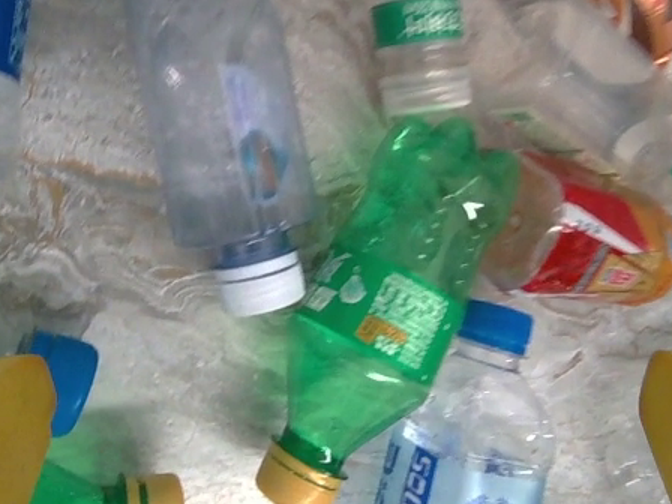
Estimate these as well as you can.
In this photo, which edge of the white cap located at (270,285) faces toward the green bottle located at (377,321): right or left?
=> Right.
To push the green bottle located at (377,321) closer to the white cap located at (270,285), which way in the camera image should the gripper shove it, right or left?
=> Left.
